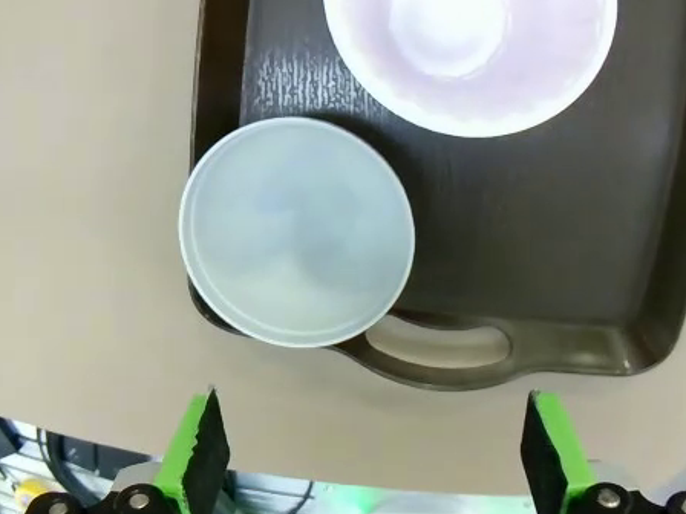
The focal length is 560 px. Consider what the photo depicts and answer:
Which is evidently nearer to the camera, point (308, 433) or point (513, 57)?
point (513, 57)

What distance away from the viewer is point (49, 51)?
294 millimetres

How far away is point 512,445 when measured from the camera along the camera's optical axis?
34.9 centimetres

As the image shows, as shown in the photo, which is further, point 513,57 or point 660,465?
point 660,465

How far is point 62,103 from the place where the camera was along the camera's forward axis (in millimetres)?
304

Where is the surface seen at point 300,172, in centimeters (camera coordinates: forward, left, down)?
(29.0, 2.2, -4.5)

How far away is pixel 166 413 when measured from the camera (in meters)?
0.367

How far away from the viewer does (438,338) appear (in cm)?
31.7

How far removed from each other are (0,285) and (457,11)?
350mm

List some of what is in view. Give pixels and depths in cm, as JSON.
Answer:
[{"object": "cup", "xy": [296, 230], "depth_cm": 31.4}]

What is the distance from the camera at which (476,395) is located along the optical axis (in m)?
0.339

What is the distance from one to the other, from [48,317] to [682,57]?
438 millimetres

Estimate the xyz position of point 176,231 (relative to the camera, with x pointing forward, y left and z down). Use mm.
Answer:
(323, 100, -15)

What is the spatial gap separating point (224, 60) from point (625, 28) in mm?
217

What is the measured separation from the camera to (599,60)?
16.4 cm

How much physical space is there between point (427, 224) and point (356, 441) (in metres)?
0.156

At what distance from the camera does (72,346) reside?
35.9 cm
